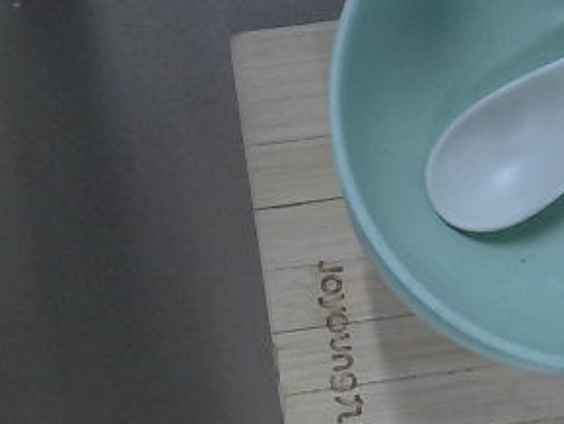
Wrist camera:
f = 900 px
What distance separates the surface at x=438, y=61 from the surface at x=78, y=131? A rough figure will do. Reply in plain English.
Between the surface at x=438, y=61 and the surface at x=78, y=131, the distance is 6 inches.
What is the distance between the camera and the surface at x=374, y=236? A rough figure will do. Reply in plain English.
The distance between the camera and the surface at x=374, y=236 comes out to 8 inches.
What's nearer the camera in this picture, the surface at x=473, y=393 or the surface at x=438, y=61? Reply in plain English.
Of the surface at x=438, y=61 and the surface at x=473, y=393, the one nearer the lens is the surface at x=438, y=61.
